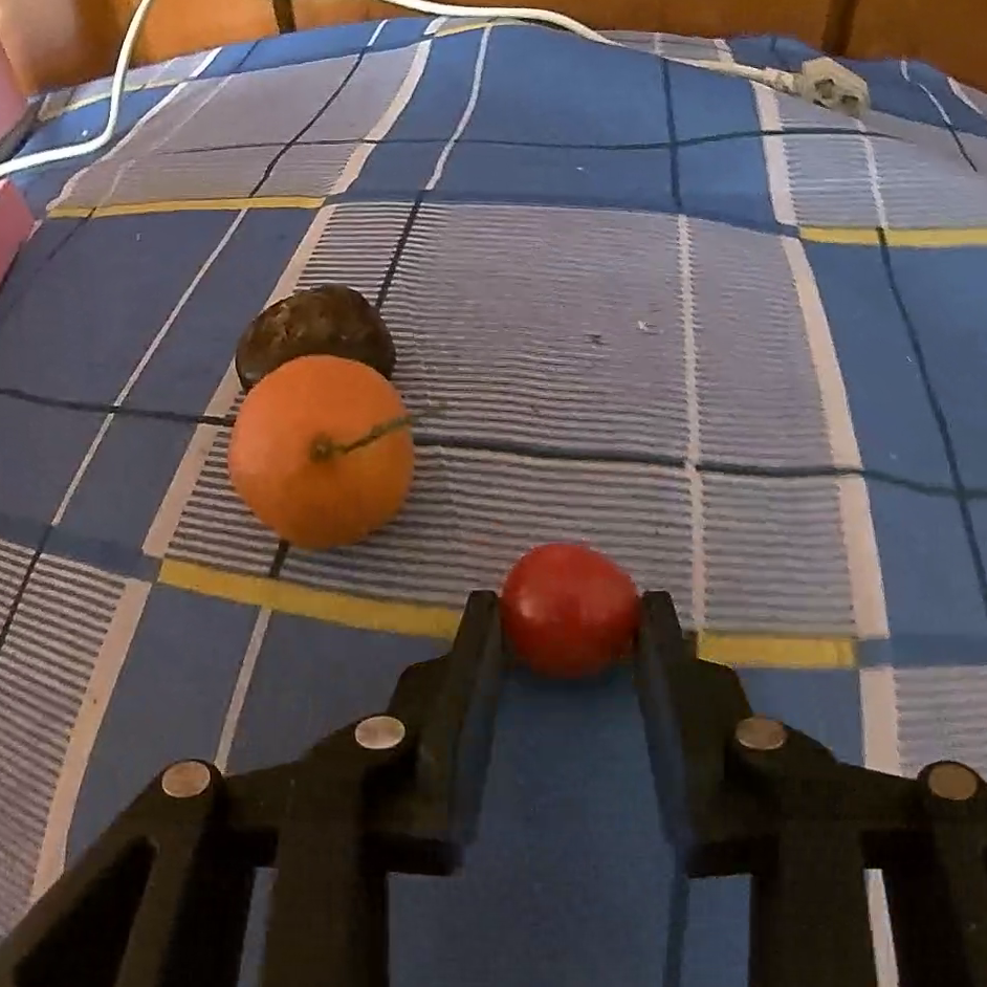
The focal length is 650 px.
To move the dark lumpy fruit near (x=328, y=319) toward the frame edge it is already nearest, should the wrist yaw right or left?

right

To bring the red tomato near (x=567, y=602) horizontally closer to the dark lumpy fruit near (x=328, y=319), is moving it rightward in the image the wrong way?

yes

